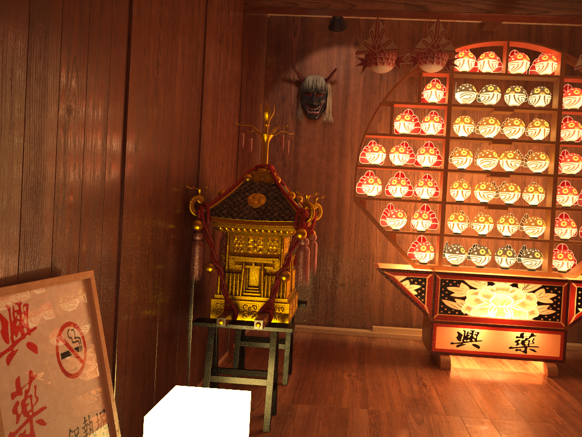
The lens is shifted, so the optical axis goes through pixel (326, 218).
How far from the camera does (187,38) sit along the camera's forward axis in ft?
7.33

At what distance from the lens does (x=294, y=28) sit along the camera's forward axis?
4.07m

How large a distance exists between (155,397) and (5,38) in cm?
151

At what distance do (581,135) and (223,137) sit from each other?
2.43 m

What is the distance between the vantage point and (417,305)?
130 inches

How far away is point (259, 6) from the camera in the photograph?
3.27 m

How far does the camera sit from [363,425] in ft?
7.63

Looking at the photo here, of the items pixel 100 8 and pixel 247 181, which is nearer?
pixel 100 8

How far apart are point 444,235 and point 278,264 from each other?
4.65 feet

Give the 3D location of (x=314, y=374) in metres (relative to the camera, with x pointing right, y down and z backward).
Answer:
(-0.07, 0.93, -3.01)

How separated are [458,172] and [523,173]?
429mm

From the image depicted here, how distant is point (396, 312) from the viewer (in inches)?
160

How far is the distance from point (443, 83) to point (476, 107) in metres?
0.71

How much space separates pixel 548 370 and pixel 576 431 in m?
0.85

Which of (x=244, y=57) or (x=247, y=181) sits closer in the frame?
(x=247, y=181)

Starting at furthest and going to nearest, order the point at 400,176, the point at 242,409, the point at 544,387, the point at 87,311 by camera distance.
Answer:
the point at 400,176
the point at 544,387
the point at 242,409
the point at 87,311

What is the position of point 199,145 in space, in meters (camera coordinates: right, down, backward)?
(-0.63, -0.36, -2.49)

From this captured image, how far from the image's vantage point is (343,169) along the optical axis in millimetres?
4072

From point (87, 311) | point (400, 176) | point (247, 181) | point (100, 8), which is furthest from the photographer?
point (400, 176)

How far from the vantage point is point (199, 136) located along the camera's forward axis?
2.49 m

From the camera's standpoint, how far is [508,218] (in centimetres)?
340

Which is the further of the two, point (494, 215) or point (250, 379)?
point (494, 215)

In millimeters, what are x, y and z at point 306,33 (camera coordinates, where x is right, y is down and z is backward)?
(-158, -1495, -4071)
